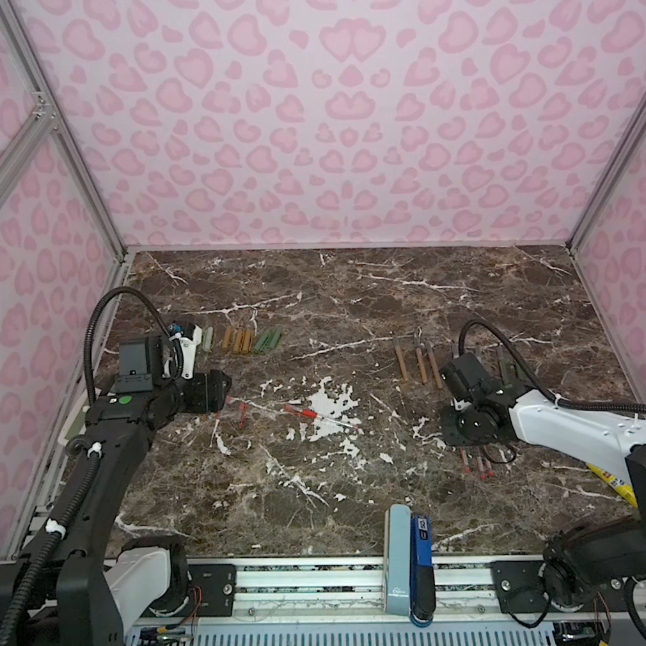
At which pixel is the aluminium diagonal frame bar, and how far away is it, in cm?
(37, 121), 90.7 cm
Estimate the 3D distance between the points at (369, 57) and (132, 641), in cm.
105.4
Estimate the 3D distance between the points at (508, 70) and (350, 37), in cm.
31.5
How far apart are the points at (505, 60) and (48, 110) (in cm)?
88.5
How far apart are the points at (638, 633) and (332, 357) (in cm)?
63.4
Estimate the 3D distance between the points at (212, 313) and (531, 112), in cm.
81.6
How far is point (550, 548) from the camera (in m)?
0.670
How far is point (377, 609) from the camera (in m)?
0.735
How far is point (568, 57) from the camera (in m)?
0.909
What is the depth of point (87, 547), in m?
0.428
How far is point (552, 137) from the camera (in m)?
1.039
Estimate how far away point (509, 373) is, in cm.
99.8
